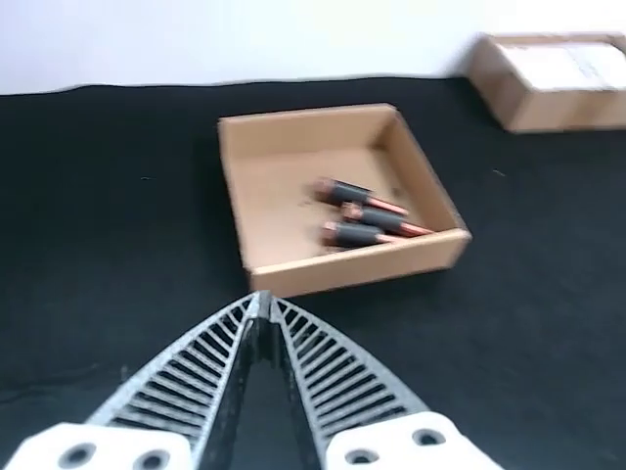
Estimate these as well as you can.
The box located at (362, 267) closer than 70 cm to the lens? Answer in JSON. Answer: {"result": true}
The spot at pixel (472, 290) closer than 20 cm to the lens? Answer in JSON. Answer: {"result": false}
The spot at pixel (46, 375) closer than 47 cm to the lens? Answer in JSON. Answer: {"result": true}
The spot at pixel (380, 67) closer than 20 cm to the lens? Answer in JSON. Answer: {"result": false}
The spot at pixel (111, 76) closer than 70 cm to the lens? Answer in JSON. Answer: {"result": true}
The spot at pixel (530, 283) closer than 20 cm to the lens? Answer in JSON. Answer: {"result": false}
